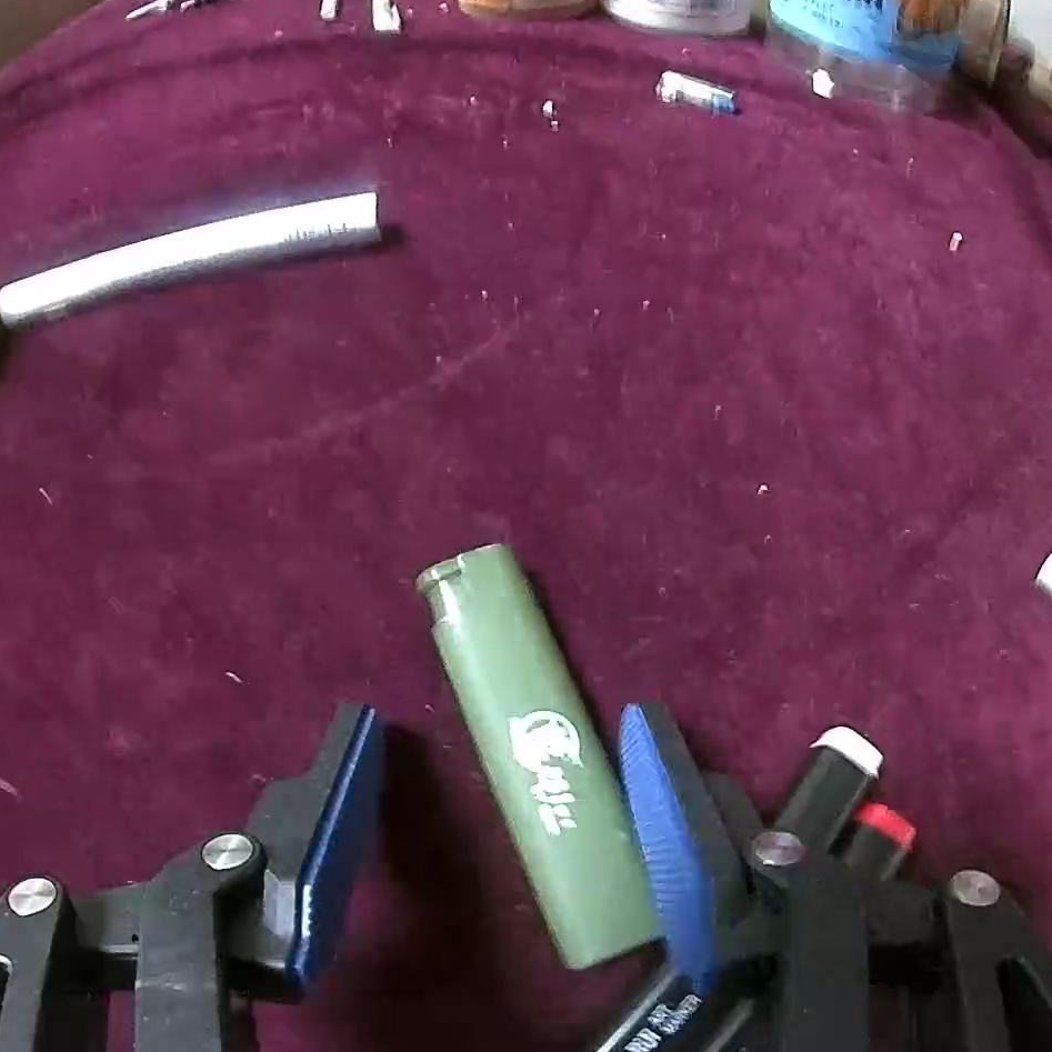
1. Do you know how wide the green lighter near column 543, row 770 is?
2.0 centimeters
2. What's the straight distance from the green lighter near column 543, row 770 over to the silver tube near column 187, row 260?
18.1 centimeters
